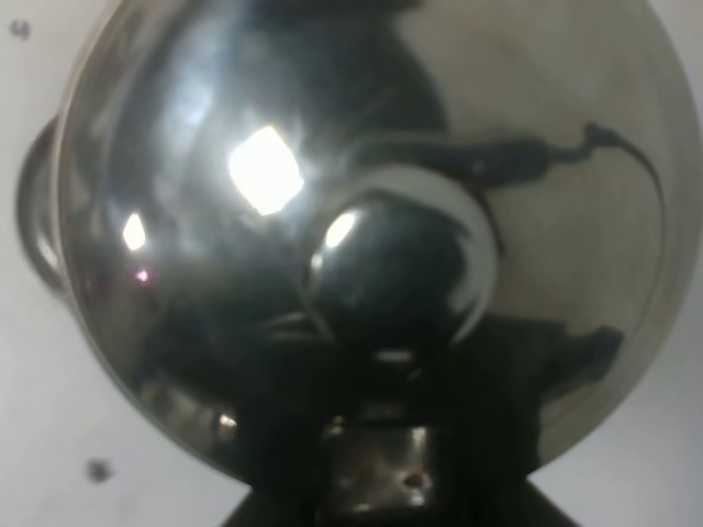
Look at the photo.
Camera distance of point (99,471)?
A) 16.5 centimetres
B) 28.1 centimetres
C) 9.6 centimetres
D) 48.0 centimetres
B) 28.1 centimetres
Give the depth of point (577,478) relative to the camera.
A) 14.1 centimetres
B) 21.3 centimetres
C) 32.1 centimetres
C) 32.1 centimetres
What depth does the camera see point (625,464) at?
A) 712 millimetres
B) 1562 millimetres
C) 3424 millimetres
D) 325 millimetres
D) 325 millimetres
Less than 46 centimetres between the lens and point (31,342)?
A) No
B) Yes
B) Yes
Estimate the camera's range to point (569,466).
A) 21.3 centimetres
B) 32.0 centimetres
B) 32.0 centimetres
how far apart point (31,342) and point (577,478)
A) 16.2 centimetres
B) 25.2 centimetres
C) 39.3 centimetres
B) 25.2 centimetres
